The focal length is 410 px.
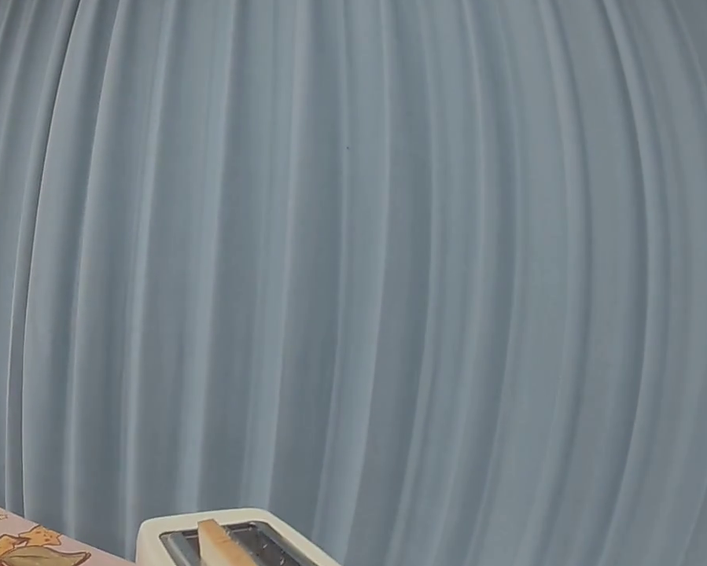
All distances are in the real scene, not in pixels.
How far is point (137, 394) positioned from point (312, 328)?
481 mm

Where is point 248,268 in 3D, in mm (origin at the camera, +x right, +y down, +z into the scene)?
(-246, -39, 972)

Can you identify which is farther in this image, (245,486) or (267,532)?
(245,486)

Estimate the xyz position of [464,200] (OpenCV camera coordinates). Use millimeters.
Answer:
(240, -180, 933)

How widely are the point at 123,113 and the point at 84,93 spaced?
0.217m

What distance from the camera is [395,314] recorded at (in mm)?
891

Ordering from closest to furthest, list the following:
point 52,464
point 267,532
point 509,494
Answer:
point 267,532 < point 509,494 < point 52,464

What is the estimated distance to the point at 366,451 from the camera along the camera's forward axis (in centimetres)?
83.6

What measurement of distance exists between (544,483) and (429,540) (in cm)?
27.5

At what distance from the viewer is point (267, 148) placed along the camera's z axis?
1.039 metres

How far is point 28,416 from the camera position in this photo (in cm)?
91.1

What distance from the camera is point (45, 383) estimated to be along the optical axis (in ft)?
3.101

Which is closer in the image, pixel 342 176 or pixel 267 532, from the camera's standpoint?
pixel 267 532

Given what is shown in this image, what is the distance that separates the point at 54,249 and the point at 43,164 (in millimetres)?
311

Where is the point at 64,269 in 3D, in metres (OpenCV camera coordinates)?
(-0.835, -0.084, 1.029)

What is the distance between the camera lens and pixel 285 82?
104.9 centimetres

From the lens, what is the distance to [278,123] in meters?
1.040

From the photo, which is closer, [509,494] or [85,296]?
[509,494]

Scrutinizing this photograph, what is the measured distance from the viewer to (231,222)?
970mm

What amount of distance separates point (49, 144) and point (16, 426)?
3.074 feet

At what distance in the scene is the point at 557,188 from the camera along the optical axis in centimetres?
89.5

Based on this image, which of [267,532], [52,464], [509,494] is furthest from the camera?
[52,464]

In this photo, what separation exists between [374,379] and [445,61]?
743 mm
